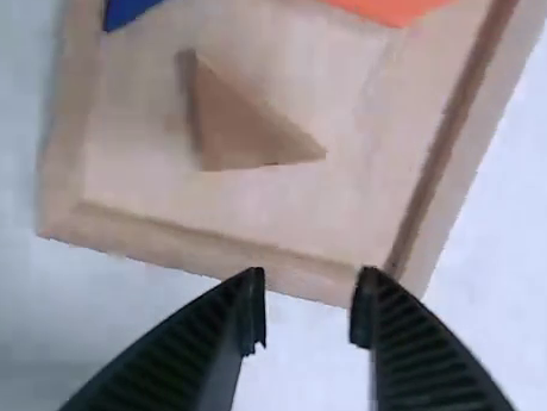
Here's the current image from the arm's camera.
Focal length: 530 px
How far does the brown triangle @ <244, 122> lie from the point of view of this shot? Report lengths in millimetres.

157

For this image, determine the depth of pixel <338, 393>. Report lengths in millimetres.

192

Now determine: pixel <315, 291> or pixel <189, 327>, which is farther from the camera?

pixel <315, 291>

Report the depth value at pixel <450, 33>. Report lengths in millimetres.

145

